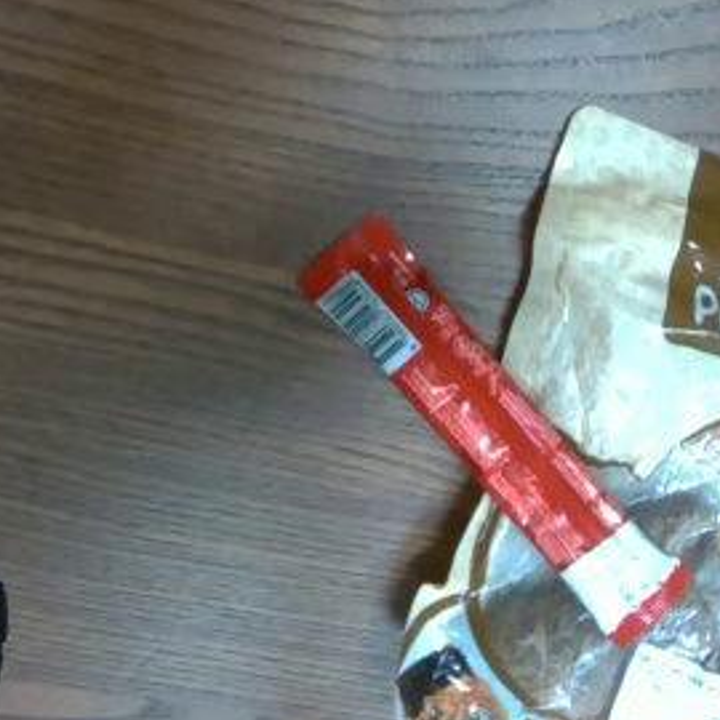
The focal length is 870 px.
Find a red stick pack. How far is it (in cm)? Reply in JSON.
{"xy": [369, 284], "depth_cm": 26.5}
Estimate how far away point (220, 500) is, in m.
0.28
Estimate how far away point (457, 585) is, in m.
0.28
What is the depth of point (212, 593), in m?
0.29
